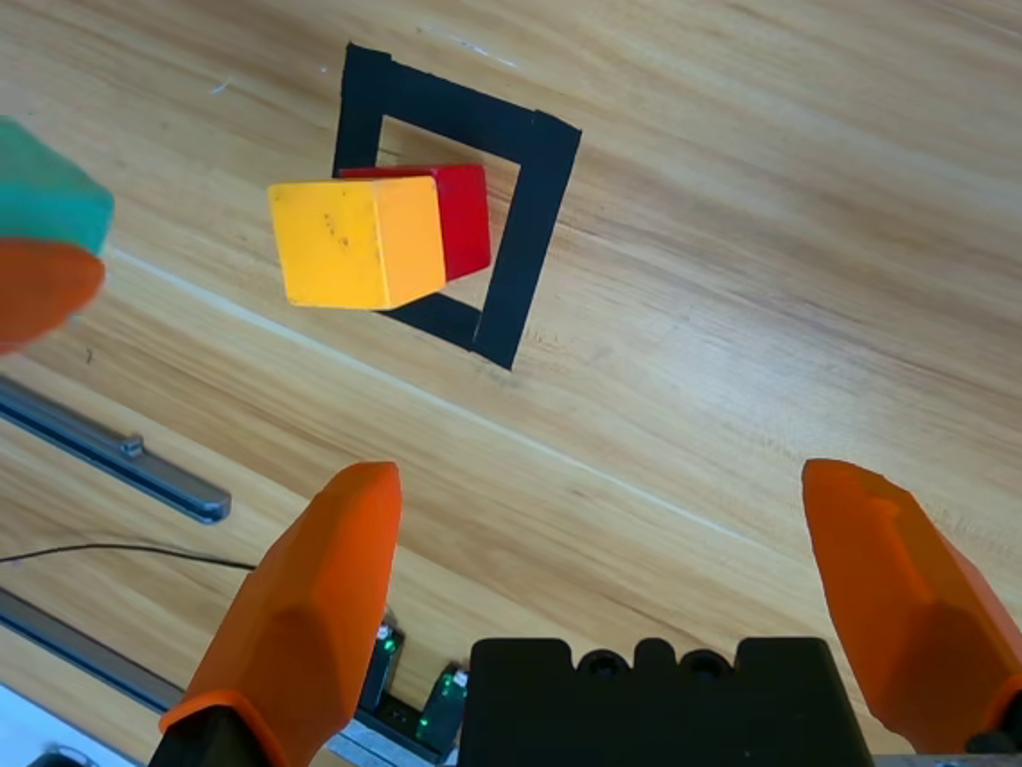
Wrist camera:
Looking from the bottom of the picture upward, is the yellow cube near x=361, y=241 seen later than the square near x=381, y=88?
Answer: No.
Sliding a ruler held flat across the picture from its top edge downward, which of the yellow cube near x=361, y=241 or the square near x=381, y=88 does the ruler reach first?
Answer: The square.
